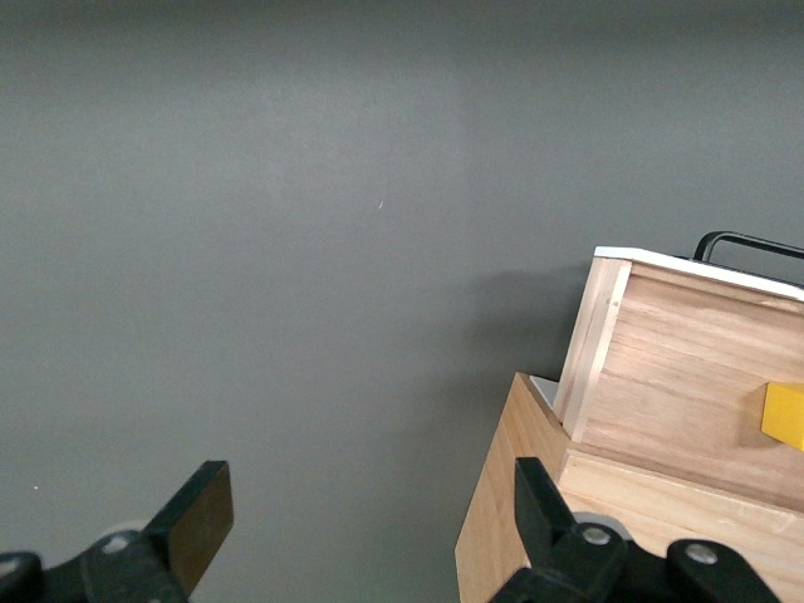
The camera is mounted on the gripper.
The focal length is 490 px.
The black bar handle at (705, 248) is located thirty-eight centimetres from the end effector's fingertips.
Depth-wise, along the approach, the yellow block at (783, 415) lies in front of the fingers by twenty-seven centimetres.
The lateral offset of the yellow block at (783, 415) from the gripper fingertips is thirty-five centimetres to the right.
